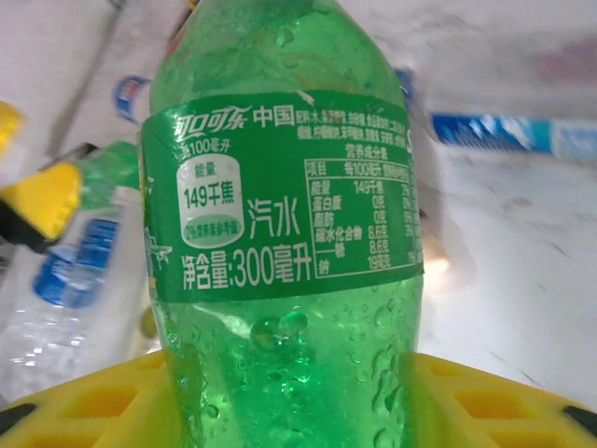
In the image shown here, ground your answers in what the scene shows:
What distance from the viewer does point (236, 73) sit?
0.07 m

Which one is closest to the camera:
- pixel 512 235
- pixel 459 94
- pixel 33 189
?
pixel 512 235

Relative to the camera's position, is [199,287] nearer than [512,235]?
Yes

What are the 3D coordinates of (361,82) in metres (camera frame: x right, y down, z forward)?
(0.013, -0.029, 0.073)

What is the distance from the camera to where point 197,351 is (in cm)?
6.8

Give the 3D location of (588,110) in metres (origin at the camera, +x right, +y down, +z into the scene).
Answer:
(0.167, -0.067, 0.209)

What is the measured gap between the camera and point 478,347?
7.96 inches

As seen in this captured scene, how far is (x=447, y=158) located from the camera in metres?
0.25

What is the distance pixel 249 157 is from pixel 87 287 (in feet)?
1.20

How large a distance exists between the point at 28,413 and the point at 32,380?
49.2 centimetres

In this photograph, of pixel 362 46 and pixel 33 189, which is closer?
pixel 362 46

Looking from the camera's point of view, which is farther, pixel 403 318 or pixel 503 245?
pixel 503 245

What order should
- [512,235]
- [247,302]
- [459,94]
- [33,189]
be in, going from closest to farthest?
[247,302], [512,235], [459,94], [33,189]

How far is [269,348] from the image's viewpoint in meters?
0.07

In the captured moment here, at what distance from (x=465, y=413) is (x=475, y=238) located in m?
0.18

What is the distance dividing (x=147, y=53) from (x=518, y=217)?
1.836 ft

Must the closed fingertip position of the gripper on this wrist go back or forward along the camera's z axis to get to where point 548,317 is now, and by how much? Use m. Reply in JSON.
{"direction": "forward", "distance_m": 0.096}

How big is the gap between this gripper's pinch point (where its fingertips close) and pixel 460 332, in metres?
0.15

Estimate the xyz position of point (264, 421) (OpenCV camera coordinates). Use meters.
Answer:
(-0.006, 0.035, 0.065)

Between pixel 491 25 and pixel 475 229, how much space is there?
0.501 ft

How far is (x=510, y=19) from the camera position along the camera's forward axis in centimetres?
25.3

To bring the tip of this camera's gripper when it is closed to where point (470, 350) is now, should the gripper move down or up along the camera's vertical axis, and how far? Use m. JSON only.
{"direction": "down", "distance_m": 0.033}

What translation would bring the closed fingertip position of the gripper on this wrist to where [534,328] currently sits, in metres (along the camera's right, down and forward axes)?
(0.123, 0.017, 0.098)

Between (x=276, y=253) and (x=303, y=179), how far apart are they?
0.55 inches

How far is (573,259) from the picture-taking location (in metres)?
0.19

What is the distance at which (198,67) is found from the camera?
0.230 ft

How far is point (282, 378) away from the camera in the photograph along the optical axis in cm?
6.5
